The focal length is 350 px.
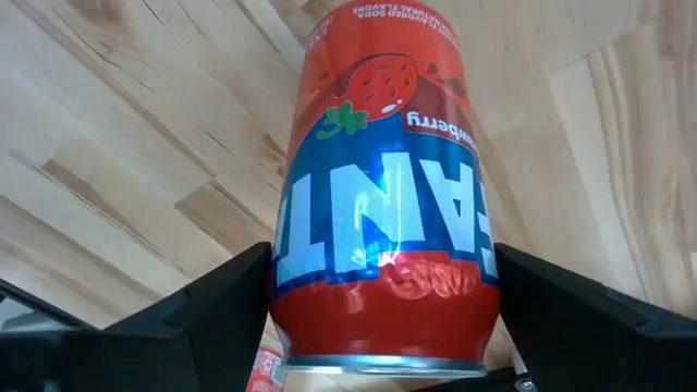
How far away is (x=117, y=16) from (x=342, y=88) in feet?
0.416

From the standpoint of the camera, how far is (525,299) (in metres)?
0.085

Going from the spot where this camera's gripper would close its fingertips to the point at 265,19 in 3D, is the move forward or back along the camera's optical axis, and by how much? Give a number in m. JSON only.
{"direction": "forward", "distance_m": 0.045}

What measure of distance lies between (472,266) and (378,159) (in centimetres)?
3.4

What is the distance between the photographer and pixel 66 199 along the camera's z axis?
0.225m

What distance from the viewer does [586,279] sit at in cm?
7.9

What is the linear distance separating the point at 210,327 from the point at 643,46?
0.201 meters

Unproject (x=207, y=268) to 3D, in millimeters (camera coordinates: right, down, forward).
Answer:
(-110, 54, 263)

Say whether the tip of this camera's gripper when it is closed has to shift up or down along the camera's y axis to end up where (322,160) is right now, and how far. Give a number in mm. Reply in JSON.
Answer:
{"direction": "up", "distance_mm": 28}

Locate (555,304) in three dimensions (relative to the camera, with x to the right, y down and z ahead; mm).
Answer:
(43, 23, 75)

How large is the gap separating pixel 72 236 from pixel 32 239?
31mm

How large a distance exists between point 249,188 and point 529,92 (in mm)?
162

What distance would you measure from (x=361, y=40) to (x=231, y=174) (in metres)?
0.131

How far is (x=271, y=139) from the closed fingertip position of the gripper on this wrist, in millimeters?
112

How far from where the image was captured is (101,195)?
0.221m

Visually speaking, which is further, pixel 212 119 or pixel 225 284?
pixel 212 119

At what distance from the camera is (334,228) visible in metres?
0.083

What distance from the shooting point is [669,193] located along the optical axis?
0.206 m

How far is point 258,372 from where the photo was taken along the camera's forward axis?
297mm

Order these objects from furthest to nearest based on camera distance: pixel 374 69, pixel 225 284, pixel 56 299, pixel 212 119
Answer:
pixel 56 299, pixel 212 119, pixel 374 69, pixel 225 284

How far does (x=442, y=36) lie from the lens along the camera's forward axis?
0.379ft

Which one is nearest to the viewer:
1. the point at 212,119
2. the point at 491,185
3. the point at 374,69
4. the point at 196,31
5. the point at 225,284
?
the point at 225,284

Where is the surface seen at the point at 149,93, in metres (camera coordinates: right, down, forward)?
(-0.104, -0.053, 0.177)

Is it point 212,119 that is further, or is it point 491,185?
point 491,185

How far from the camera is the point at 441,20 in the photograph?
4.77 inches

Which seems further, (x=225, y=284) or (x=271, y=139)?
(x=271, y=139)

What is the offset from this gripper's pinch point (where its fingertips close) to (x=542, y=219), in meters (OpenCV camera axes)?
(0.108, -0.004, 0.113)
